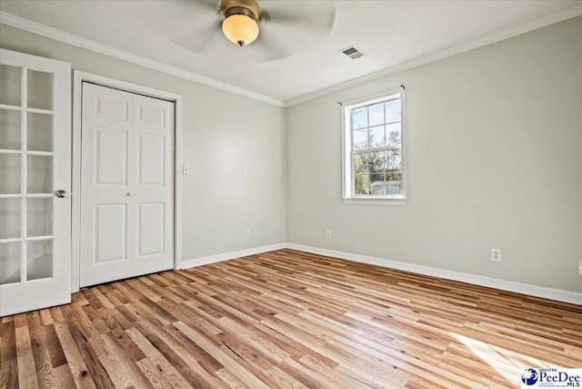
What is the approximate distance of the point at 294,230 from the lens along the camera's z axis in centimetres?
479

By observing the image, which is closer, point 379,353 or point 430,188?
point 379,353

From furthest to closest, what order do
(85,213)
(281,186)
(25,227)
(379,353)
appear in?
1. (281,186)
2. (85,213)
3. (25,227)
4. (379,353)

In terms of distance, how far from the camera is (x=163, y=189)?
3.46 metres

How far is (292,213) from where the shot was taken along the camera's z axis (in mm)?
4820

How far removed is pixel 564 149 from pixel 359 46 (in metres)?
2.07

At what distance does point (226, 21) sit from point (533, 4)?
247 cm

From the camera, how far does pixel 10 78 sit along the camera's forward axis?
2.37 metres

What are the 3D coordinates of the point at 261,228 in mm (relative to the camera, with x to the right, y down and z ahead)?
(-472, 538, 4555)

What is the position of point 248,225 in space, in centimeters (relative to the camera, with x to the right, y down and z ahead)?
(-65, 47, 437)

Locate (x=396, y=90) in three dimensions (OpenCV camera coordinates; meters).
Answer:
(1.30, -1.27, 3.49)

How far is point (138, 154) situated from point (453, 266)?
370cm

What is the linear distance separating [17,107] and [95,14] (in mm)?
1012

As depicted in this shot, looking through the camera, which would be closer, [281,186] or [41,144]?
[41,144]

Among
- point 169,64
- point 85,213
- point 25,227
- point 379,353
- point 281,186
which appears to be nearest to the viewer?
point 379,353

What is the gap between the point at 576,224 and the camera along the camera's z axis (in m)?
2.39

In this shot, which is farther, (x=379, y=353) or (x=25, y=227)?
(x=25, y=227)

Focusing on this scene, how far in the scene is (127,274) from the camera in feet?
10.4

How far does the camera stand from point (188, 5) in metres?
2.27

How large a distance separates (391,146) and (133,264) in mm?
3379

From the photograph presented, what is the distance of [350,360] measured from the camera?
5.30ft

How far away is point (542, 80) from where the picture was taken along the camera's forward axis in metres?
2.54

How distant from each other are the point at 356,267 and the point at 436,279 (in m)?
0.91
